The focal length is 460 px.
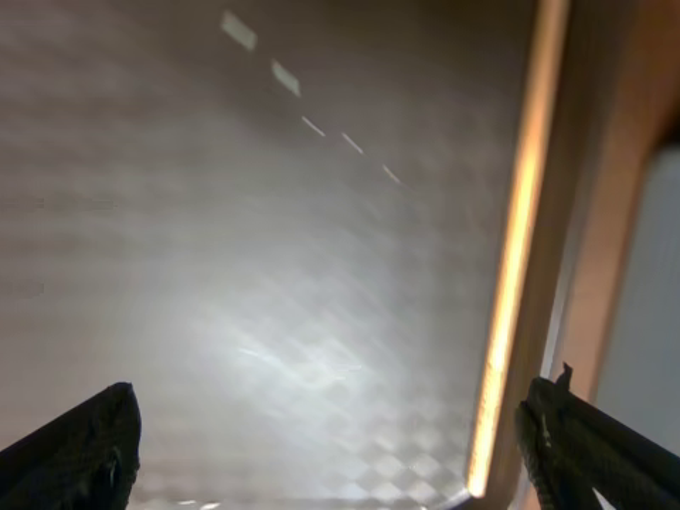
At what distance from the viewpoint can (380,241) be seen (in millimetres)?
181

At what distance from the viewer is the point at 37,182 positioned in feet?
0.549

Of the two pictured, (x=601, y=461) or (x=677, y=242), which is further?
(x=677, y=242)

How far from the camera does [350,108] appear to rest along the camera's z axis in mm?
163

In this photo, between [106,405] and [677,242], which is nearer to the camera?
[106,405]

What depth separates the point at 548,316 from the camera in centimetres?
19.5

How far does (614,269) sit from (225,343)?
0.162 m

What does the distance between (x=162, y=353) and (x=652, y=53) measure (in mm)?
218

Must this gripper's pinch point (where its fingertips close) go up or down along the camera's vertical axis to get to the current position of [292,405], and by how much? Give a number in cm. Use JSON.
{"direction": "down", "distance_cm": 3.3}

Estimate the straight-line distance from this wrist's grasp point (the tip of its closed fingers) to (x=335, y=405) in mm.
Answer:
117

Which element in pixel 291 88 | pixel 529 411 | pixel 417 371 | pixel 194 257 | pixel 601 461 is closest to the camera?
pixel 601 461

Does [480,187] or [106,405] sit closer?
[106,405]

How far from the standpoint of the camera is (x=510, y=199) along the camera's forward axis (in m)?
0.177

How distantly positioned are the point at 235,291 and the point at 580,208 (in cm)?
13.9

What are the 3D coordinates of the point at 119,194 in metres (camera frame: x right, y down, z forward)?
(-0.084, -0.023, 0.170)

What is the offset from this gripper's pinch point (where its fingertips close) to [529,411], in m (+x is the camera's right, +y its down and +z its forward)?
(0.043, -0.002, 0.001)

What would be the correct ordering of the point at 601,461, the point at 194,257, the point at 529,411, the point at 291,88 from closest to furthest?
the point at 601,461 < the point at 529,411 < the point at 291,88 < the point at 194,257

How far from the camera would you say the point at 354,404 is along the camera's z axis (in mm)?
207

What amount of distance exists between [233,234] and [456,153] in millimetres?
90

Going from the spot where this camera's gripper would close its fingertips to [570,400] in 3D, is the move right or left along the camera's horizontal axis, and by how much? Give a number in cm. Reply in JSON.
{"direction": "right", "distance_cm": 4.5}

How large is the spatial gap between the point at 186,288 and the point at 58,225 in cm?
5.4

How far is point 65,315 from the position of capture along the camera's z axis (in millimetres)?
187

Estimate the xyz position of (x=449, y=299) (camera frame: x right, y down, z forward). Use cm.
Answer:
(4.5, 1.8, 19.1)

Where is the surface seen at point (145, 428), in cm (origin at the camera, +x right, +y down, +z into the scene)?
(-9.0, 8.0, 20.8)

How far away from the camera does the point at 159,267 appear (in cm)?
18.1

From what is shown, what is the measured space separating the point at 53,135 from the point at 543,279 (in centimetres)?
19.6

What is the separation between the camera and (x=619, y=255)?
187mm
